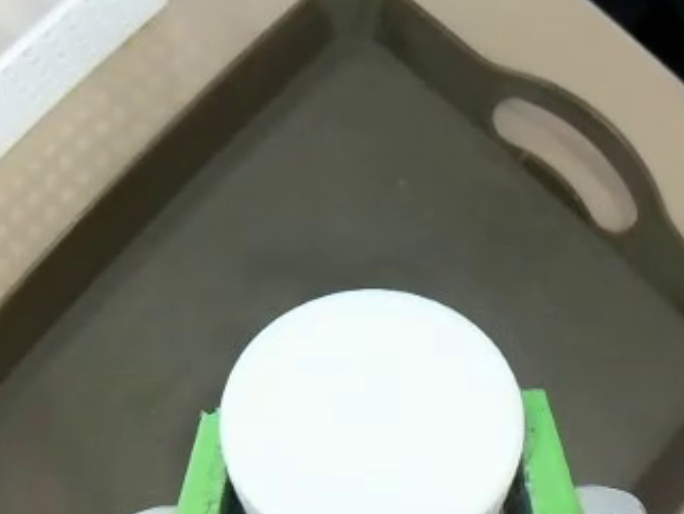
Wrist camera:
> does point column 653, row 128 exceed 15 centimetres in distance from the camera
Return JSON.
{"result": true}
> Depth estimate for point column 372, row 30, please. [cm] Return JSON.
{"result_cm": 36.5}
> How far are point column 234, row 196 and point column 56, row 3 from each other (cm)? Return JSON.
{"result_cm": 15.2}
> how far is point column 661, row 353 from point column 372, row 30 in real life
[cm] Return JSON.
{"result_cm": 21.0}
> Tell me how far it is between point column 230, row 136 and point column 653, row 128. [cm] Return JSON.
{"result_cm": 21.3}
> Estimate how far from the lens point column 576, row 402 is. [cm] Return JSON.
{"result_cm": 34.2}
